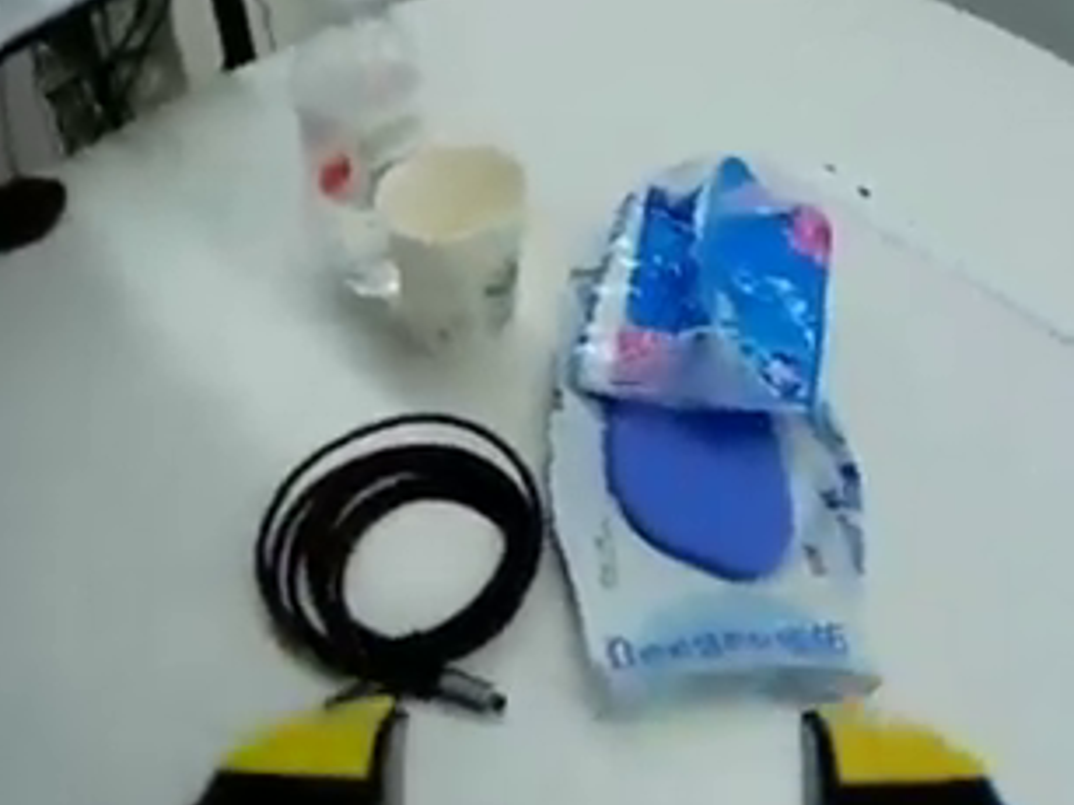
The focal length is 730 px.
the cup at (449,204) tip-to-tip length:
9cm
